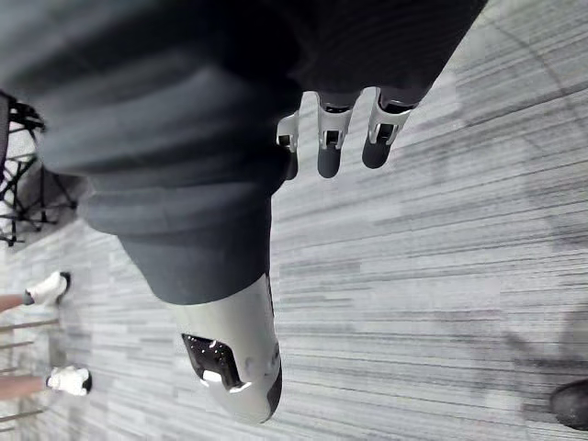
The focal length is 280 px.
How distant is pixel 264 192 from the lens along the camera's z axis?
6.2 cm

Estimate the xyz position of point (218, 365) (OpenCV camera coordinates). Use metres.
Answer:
(-0.018, 0.036, 0.073)

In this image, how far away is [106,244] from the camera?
1.27m

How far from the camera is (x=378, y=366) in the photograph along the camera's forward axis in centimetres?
56.7

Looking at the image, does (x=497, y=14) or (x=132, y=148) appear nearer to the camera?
(x=132, y=148)

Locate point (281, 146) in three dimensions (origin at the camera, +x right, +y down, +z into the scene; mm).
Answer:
(-1, -20, 64)

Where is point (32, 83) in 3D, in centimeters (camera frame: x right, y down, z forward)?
(-4.1, -2.4, 4.4)

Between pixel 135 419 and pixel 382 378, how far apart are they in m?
0.95

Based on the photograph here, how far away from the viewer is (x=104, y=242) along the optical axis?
128.7cm

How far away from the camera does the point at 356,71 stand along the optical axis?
66 mm

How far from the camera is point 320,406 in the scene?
2.065 ft

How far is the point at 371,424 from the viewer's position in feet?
1.85

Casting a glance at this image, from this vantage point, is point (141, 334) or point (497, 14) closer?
point (497, 14)

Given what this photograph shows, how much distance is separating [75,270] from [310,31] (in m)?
1.79

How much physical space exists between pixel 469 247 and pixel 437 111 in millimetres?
271

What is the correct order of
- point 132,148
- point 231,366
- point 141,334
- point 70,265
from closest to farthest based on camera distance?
point 132,148 → point 231,366 → point 141,334 → point 70,265

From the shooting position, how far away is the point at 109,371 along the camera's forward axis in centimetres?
113.6

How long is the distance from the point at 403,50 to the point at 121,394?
1.39 m

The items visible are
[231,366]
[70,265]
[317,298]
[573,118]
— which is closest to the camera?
[231,366]

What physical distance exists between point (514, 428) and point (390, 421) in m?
0.20

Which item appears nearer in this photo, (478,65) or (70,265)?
(478,65)

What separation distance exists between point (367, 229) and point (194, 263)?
1.895 ft

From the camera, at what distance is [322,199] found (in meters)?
0.67
